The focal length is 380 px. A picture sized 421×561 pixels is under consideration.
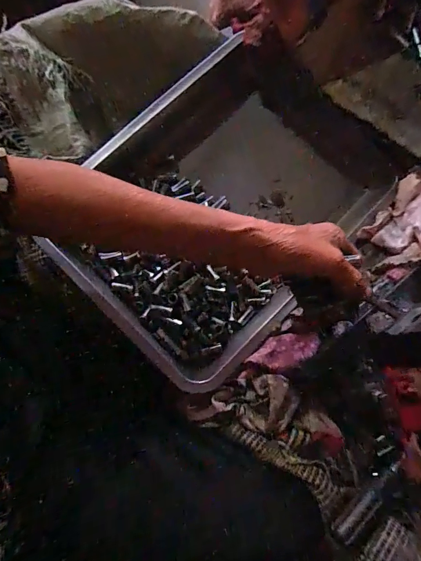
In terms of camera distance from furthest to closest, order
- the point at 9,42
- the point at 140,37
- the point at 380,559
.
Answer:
the point at 140,37, the point at 9,42, the point at 380,559

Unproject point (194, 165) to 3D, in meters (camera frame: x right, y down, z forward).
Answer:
(-0.020, -0.147, 0.488)

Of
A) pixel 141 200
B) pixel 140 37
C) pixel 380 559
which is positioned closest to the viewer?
pixel 141 200

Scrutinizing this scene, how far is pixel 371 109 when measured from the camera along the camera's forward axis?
452mm

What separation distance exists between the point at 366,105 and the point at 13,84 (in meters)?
0.42

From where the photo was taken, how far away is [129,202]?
30.3 centimetres

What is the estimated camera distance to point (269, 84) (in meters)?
0.48

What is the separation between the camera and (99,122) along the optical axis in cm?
56.4

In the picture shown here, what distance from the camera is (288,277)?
1.513 feet

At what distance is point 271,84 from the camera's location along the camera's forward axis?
477 mm

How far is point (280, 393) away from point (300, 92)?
36.0cm

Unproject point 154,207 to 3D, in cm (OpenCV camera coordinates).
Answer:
(-4.5, -5.9, 30.5)

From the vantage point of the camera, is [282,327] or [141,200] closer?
[141,200]

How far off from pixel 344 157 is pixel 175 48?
0.875 ft

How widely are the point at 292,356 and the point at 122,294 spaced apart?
20.2 centimetres

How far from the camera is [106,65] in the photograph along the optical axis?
520 mm

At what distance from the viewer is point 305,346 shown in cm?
41.5

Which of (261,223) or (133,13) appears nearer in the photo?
(261,223)

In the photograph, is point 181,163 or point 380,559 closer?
point 380,559

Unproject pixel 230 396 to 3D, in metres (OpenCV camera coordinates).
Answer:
(0.022, 0.125, 0.413)

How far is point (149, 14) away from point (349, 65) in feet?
0.84

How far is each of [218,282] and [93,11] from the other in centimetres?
36.9

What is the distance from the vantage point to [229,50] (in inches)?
18.62
